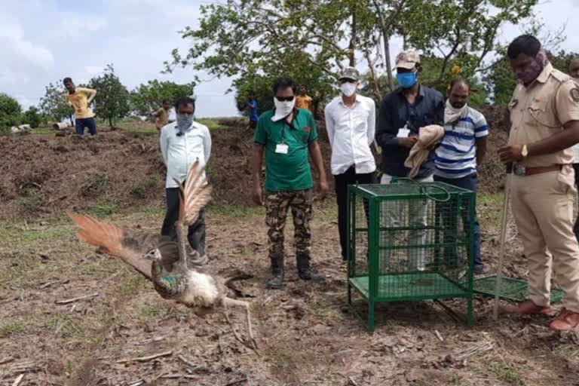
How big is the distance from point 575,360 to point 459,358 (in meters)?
0.82

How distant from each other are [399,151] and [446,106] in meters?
0.68

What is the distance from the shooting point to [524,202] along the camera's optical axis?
163 inches

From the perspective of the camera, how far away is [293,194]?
5277 millimetres

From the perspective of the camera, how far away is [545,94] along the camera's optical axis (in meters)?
3.86

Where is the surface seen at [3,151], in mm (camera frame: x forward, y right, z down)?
(11977, -6712, -982)

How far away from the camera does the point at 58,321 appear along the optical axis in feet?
15.4

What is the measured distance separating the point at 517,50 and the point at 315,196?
20.8 ft

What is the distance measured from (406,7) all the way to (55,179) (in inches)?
312

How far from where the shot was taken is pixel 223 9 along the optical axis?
9.43 m

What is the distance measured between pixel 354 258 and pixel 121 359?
7.35 ft

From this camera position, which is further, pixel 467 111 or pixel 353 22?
pixel 353 22

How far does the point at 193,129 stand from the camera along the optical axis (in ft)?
18.4

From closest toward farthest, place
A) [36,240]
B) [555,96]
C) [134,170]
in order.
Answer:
[555,96] → [36,240] → [134,170]

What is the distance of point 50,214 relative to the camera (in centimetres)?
977

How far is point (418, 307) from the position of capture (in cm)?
483

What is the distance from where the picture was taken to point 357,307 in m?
4.85

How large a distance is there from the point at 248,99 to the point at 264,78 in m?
3.84

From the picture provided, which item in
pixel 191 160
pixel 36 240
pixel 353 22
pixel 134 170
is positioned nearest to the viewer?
pixel 191 160

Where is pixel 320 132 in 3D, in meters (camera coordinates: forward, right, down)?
(12.63, 0.76, -1.50)

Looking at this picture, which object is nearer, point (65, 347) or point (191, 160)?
point (65, 347)

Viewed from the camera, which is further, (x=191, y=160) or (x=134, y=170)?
(x=134, y=170)

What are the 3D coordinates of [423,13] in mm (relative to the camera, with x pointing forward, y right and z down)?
(9258, 2427, -3247)
